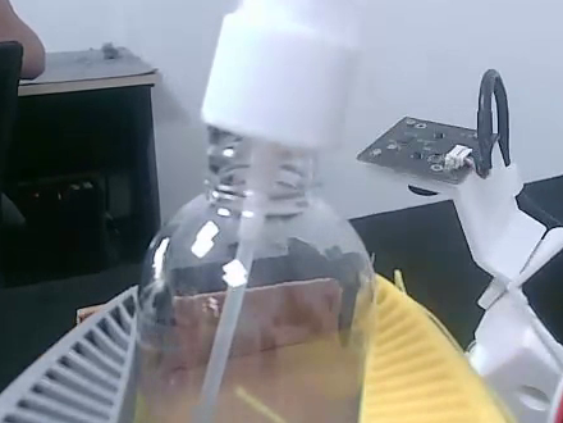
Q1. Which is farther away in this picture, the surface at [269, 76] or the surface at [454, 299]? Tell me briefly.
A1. The surface at [454, 299], I'd say.

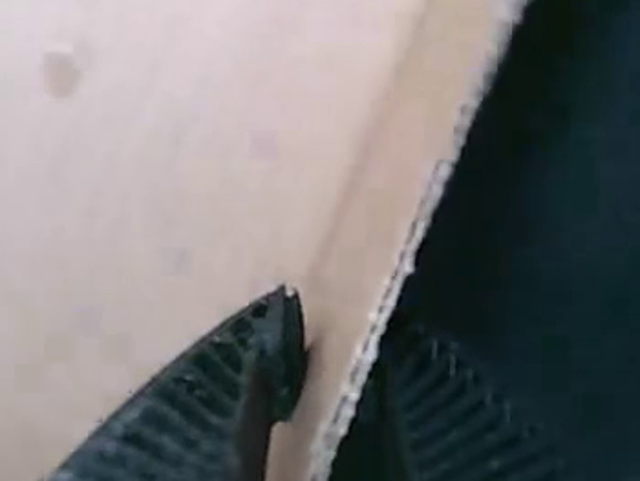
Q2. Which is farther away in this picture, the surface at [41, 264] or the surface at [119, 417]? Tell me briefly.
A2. The surface at [41, 264], I'd say.

